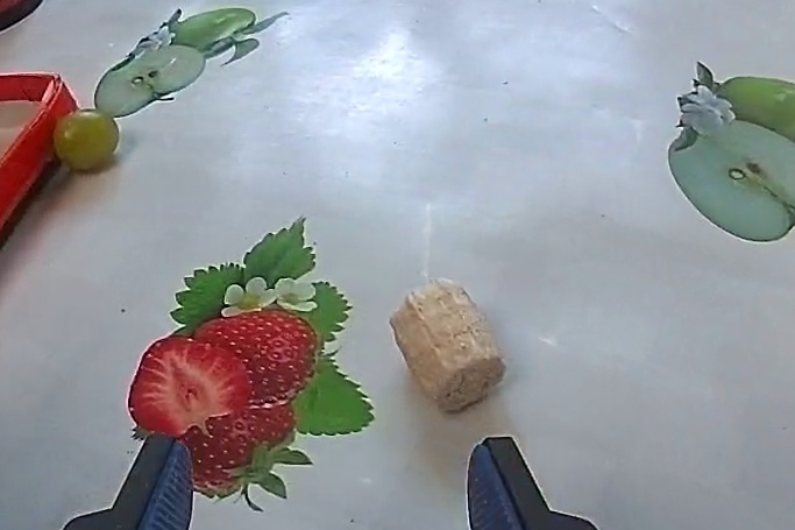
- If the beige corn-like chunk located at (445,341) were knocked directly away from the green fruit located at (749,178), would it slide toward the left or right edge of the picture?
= left
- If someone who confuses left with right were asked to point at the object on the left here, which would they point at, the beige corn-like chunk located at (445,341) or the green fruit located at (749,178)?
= the green fruit
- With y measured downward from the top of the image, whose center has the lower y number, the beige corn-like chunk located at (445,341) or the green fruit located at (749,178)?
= the green fruit
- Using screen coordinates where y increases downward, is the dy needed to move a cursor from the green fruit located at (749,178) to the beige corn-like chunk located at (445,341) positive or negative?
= positive
